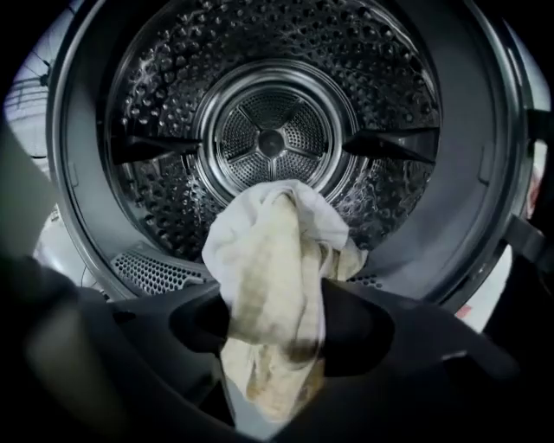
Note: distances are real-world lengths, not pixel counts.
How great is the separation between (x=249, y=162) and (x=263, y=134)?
0.109 metres

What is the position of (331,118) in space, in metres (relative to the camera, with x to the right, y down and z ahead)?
(0.169, -0.321, 0.353)

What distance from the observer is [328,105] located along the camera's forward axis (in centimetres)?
33.4

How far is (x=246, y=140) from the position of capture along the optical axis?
0.417 metres

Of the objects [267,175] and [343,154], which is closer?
[343,154]

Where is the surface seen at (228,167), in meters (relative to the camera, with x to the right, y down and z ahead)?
(-0.193, -0.184, 0.450)

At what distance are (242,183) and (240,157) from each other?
0.324ft

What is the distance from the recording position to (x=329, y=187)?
16.77 inches

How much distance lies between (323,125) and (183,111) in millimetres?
469

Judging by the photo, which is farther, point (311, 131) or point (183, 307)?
point (311, 131)

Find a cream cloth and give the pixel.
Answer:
[278,286]

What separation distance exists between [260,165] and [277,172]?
0.067m

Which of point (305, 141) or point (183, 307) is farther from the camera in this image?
point (305, 141)

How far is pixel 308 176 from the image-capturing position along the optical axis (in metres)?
0.445

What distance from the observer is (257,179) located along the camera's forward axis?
464 mm

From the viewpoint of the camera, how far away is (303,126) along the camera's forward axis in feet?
1.273

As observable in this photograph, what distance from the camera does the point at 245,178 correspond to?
0.464 metres

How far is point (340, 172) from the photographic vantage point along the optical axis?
40.2 cm
